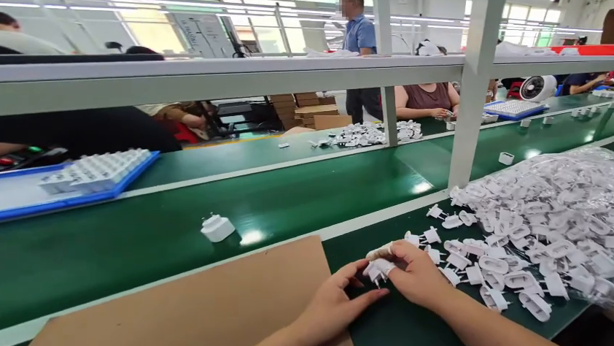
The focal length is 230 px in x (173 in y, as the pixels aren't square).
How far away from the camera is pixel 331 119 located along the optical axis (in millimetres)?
1796

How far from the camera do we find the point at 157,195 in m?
0.87

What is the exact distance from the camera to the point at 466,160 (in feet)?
1.52

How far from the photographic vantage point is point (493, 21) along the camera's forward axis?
251mm

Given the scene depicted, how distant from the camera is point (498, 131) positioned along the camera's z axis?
3.303 feet

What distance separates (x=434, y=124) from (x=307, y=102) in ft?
8.07

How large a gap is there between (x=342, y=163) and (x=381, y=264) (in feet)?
1.78

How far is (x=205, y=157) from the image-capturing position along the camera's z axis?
120.9cm

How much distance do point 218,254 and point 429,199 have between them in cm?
50.9

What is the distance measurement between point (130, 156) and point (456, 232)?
1.14m

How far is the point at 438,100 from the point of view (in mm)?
1154

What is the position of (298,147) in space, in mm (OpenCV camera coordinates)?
(-33, -154, 1122)

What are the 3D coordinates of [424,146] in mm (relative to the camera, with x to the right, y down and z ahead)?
(476, -143, 879)

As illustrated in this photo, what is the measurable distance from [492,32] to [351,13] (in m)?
2.07

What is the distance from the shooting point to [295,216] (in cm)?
77.3

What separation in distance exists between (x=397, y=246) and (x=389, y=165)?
1.718 feet

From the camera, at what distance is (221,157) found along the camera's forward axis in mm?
1193

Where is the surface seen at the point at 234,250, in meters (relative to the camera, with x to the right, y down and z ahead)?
(-0.146, 0.234, 0.682)
